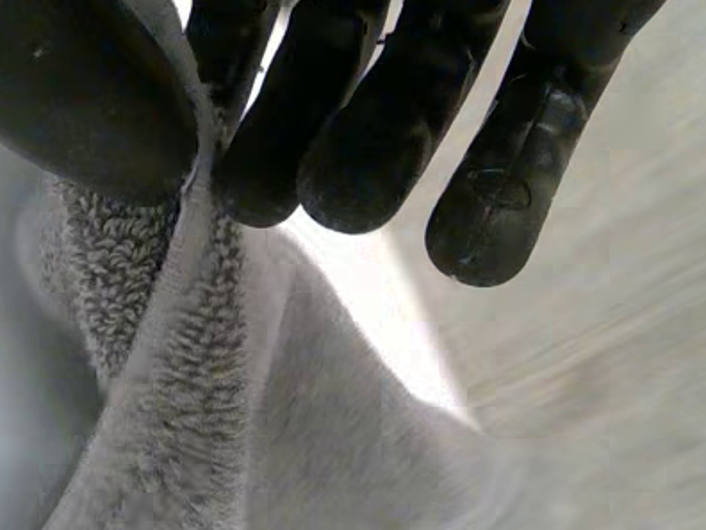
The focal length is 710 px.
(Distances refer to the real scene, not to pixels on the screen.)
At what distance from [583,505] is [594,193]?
0.26m

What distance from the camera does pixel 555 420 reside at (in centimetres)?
60.7

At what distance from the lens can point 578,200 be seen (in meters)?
0.64

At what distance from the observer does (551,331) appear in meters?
0.63

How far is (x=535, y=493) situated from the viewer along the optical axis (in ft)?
1.97

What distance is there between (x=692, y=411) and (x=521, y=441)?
133 millimetres

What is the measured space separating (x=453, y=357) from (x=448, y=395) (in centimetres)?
4.0

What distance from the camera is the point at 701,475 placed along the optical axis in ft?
1.77

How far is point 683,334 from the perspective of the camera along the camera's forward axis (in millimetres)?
569

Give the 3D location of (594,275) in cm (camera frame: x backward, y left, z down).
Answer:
(-61.7, -19.9, 1.0)

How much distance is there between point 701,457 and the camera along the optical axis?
54.2 cm

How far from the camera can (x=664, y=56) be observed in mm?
628

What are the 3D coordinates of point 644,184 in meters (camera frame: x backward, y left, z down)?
(-0.613, -0.237, -0.065)

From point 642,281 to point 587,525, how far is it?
0.20 m
